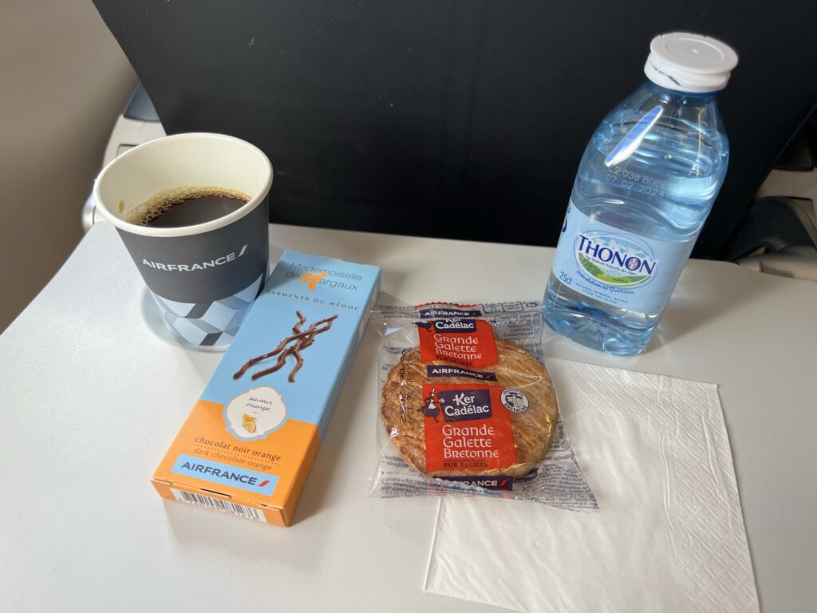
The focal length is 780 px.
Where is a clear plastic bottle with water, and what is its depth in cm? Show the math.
Position in the image: (641, 199)
Endpoints: (585, 344), (703, 37)
Size in the image = √((703 − 585)² + (344 − 37)²) = 329 px
True size ≈ 14.0 cm
Distance = focal length × true size ÷ size in the image = 780 × 14.0 ÷ 329 = 33.2 cm
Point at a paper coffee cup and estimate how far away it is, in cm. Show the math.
Position in the image: (199, 251)
Endpoints: (168, 136), (224, 344)
Size in the image = √((224 − 168)² + (344 − 136)²) = 215 px
True size ≈ 9.5 cm
Distance = focal length × true size ÷ size in the image = 780 × 9.5 ÷ 215 = 34.5 cm
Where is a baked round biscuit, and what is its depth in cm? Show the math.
Position in the image: (507, 376)
Endpoints: (381, 407), (558, 410)
Size in the image = √((558 − 381)² + (410 − 407)²) = 177 px
True size ≈ 7.6 cm
Distance = focal length × true size ÷ size in the image = 780 × 7.6 ÷ 177 = 33.5 cm
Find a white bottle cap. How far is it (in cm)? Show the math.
Position in the image: (689, 62)
Endpoints: (647, 59), (736, 65)
Size in the image = √((736 − 647)² + (65 − 59)²) = 89 px
True size ≈ 3.3 cm
Distance = focal length × true size ÷ size in the image = 780 × 3.3 ÷ 89 = 28.9 cm
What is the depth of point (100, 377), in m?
0.35
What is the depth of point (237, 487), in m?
0.29
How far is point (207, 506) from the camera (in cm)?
30.6
